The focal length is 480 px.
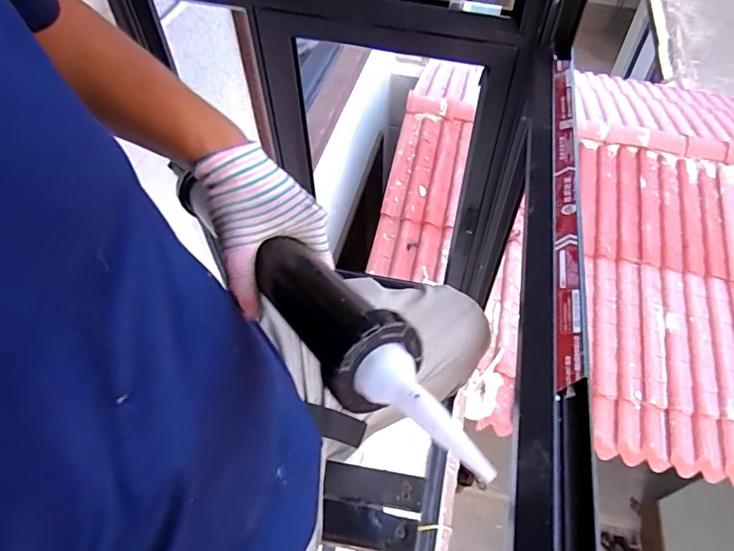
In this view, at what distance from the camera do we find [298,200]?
1.335 feet

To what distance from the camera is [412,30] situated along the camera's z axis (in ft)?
3.839

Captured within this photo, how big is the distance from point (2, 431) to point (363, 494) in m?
0.450

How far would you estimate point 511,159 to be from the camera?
1.343 m

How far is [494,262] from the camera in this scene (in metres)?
1.588

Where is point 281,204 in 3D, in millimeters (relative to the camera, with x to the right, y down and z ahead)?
(-68, -58, 402)

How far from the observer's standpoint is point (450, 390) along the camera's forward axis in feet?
2.239

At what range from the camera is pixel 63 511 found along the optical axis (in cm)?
20.9

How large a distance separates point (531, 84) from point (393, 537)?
104.0 centimetres

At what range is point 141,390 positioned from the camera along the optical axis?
0.258 metres

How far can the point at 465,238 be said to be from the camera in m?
1.602

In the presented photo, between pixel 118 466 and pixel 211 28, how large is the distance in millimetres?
1926

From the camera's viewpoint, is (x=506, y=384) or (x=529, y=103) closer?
(x=529, y=103)

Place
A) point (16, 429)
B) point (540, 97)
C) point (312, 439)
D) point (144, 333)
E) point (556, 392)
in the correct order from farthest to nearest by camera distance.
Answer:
point (540, 97) > point (556, 392) > point (312, 439) > point (144, 333) > point (16, 429)

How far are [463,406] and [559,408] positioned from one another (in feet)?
7.374

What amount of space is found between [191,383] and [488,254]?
139.4 cm

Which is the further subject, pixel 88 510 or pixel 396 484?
pixel 396 484

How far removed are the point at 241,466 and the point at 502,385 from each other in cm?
263.1

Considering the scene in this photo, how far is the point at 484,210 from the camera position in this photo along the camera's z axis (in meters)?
1.520

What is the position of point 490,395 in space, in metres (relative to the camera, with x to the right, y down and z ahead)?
(0.737, 0.709, 2.765)

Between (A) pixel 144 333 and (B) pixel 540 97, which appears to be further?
(B) pixel 540 97

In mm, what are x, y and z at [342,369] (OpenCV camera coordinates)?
(-13, 54, 276)

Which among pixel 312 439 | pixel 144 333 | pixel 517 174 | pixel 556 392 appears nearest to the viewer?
pixel 144 333
